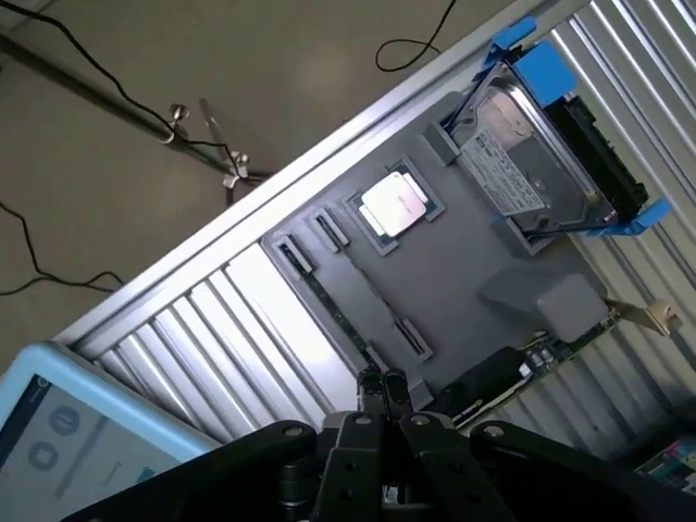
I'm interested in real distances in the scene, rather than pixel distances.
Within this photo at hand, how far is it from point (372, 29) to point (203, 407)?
1.16 meters

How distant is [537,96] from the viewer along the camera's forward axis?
7.87 inches

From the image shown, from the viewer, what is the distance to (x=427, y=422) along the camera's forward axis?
11.3 cm

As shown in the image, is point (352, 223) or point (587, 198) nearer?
point (587, 198)

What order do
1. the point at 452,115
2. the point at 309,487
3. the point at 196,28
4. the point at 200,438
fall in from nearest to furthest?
1. the point at 309,487
2. the point at 452,115
3. the point at 200,438
4. the point at 196,28

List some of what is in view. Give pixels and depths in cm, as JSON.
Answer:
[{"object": "grey tray", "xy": [457, 284], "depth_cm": 35.3}, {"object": "ram", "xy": [510, 370], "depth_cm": 28.4}]

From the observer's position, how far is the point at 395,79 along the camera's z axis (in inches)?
46.80

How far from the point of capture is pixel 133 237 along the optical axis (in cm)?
121.6

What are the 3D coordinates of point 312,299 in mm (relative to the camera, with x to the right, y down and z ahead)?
(-29, 28, 356)

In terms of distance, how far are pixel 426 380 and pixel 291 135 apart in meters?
0.99

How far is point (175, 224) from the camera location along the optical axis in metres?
1.21

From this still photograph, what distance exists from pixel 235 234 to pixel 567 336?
0.26 metres

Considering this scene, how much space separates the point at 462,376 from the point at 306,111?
1.03 metres

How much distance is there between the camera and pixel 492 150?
270 mm

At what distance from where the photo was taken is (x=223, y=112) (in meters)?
1.20

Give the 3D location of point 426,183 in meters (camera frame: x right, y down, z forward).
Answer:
(0.064, -0.066, 0.343)

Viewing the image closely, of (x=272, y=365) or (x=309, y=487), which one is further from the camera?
(x=272, y=365)

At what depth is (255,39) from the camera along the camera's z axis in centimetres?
119.9
